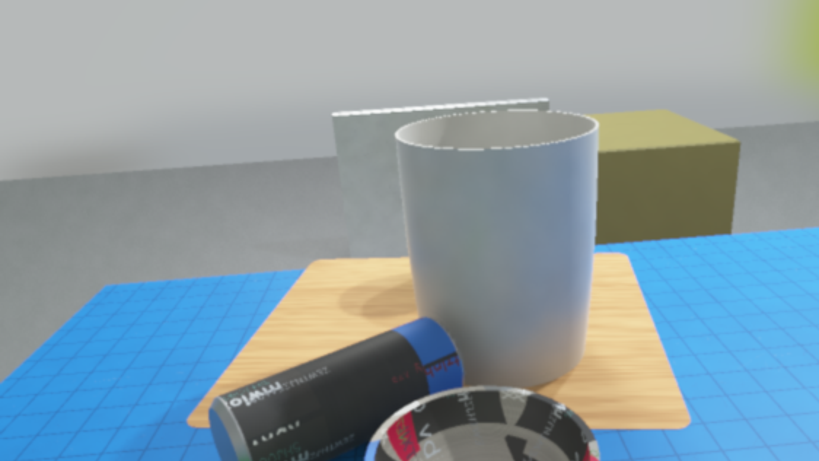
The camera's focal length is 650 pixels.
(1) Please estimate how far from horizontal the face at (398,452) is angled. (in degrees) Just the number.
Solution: 60
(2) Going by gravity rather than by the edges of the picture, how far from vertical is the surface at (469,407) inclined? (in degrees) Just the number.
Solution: 23
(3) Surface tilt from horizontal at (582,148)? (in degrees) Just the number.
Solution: 90
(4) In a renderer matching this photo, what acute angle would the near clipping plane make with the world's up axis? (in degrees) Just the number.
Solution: 19
